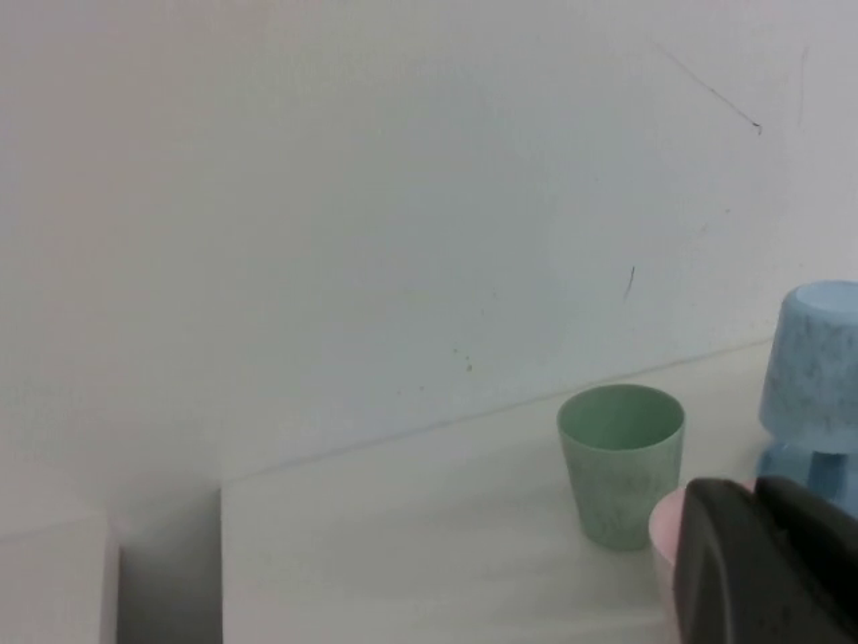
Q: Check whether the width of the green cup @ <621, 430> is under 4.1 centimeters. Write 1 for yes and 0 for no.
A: 0
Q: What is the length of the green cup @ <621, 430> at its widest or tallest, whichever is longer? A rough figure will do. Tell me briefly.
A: Taking its longest dimension, the green cup @ <621, 430> measures about 11 centimeters.
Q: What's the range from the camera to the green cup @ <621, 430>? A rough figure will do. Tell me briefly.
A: The estimated depth of the green cup @ <621, 430> from the camera is 55 centimeters.
